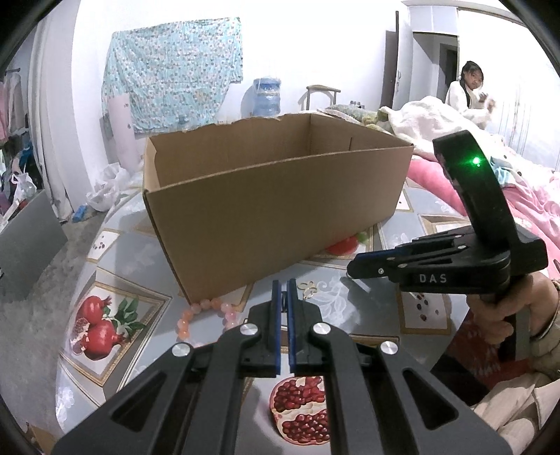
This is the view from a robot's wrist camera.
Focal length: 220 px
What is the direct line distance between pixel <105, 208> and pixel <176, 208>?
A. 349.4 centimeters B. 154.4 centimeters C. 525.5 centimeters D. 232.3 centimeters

B

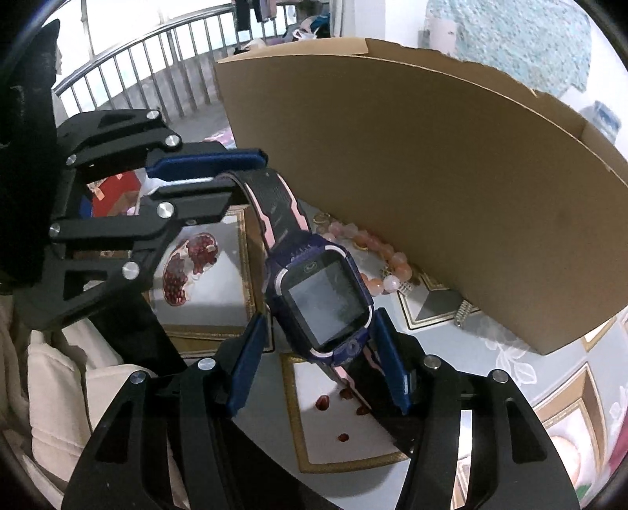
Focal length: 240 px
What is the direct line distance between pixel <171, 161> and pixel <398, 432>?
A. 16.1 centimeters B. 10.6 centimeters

A

